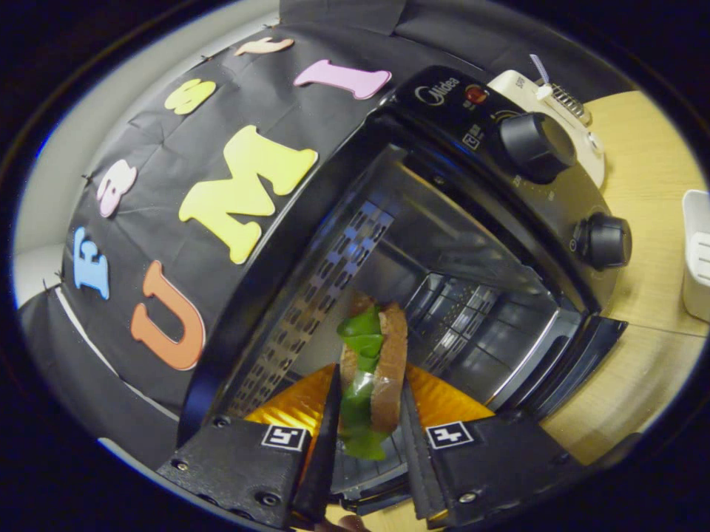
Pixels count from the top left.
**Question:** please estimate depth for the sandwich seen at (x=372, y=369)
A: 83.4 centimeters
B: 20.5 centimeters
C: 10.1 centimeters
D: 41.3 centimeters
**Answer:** C

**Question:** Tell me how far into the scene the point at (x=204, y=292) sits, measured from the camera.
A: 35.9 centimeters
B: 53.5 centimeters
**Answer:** B

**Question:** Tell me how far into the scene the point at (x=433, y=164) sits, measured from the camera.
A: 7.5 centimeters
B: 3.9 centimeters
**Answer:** A

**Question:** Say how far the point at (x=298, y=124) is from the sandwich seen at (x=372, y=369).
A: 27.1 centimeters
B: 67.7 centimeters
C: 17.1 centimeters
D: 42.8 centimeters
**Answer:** B

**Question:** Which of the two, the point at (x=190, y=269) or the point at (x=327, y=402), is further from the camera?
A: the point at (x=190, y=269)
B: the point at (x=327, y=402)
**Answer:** A

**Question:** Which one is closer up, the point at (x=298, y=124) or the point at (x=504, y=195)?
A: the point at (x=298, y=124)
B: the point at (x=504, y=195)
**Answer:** B

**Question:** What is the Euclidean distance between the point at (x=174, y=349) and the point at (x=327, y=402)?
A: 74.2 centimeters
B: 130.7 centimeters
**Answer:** A

